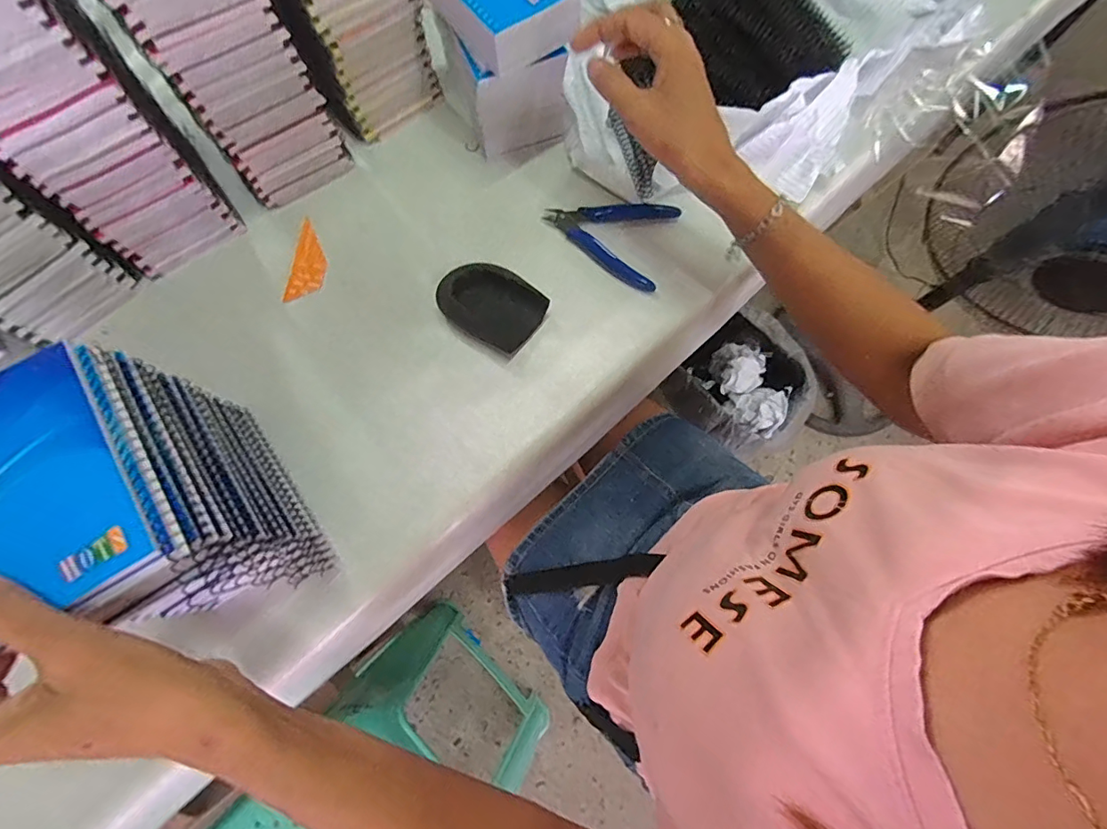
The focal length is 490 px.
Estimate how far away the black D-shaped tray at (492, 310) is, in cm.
43.0
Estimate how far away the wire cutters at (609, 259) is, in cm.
46.7
